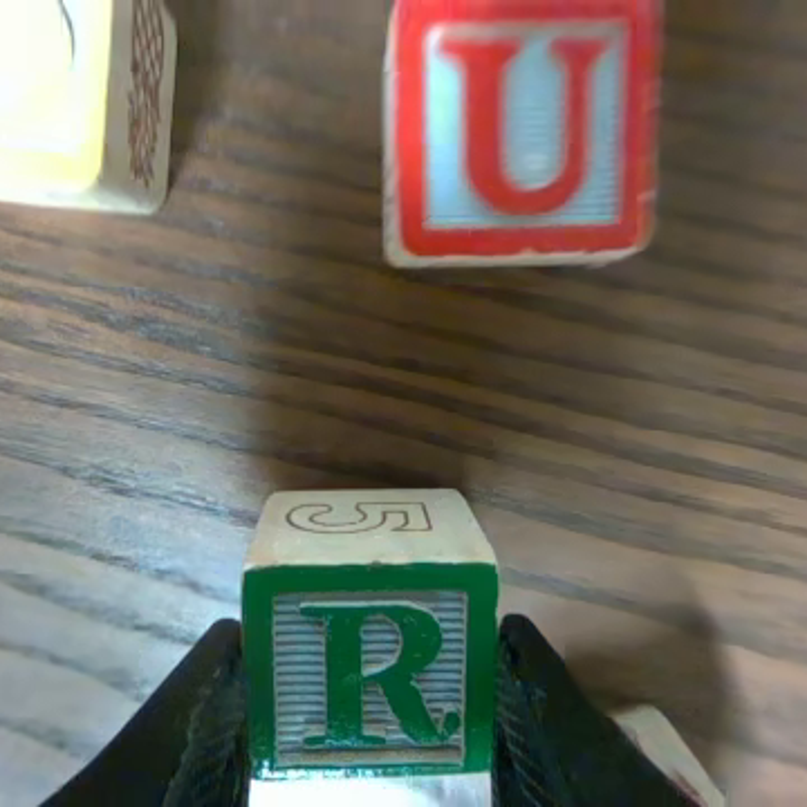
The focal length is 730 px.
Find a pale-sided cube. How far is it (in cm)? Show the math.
Position in the image: (373, 574)
Endpoints: (245, 634), (496, 634)
Span in pixels = 496 - 245 = 251 px
Physical span ≈ 2.9 cm
Distance from the camera = focal length * physical span / span in pixels = 730 * 2.9 / 251 = 8.4 cm
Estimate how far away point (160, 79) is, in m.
0.103
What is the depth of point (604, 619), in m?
0.125
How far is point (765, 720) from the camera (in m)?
0.128
